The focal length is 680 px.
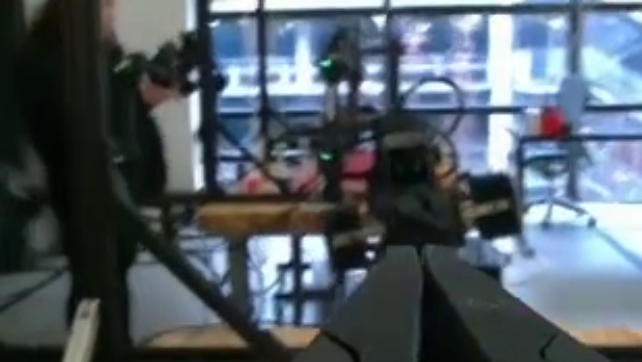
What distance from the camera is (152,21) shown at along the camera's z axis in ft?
12.41

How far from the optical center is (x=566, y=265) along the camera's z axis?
3395 mm

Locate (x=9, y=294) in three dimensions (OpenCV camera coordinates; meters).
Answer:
(-1.533, 0.559, 3.448)

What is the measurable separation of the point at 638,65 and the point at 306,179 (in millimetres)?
2582

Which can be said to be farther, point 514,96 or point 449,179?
point 514,96

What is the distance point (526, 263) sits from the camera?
345.5cm

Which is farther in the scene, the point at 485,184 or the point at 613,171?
the point at 613,171

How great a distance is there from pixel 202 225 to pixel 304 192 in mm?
311

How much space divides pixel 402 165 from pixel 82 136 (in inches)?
15.31

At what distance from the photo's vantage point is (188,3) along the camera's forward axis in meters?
3.77

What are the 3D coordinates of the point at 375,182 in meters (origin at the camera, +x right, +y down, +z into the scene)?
(0.054, 0.001, 0.659)

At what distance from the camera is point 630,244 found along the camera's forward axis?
3665mm

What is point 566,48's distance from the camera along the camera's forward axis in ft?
12.49

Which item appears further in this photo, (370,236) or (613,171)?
(613,171)

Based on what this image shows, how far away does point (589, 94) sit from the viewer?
3.80 meters

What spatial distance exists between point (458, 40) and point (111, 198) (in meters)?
3.34

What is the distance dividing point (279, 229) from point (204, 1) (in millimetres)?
2365

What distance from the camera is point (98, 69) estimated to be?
2.612ft

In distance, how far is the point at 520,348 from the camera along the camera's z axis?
0.07m

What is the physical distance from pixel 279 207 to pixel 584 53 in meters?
2.68

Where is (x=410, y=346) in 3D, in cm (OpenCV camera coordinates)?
(1.0, 1.7, 7.1)
